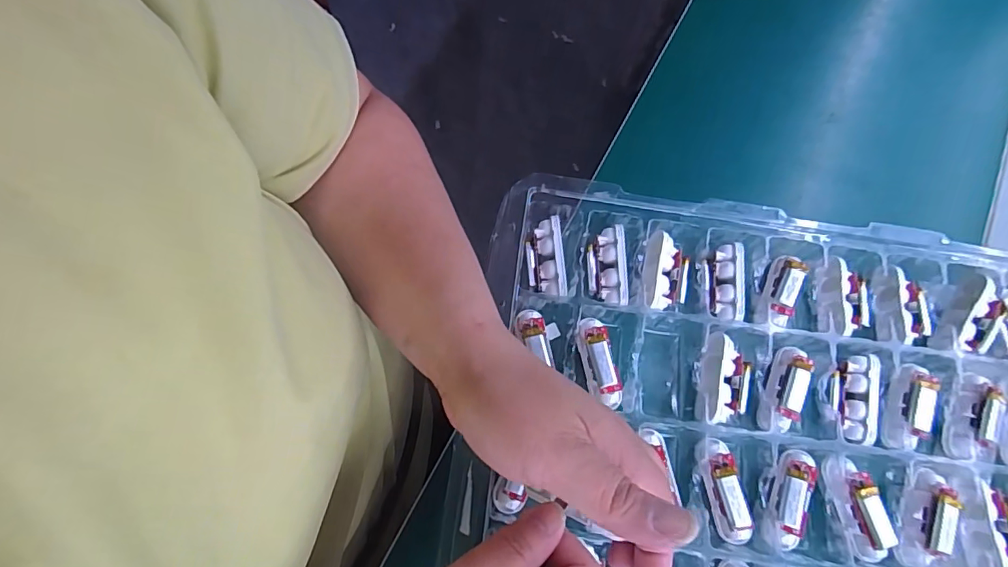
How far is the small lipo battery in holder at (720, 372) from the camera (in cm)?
34.0
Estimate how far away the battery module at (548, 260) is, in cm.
35.7
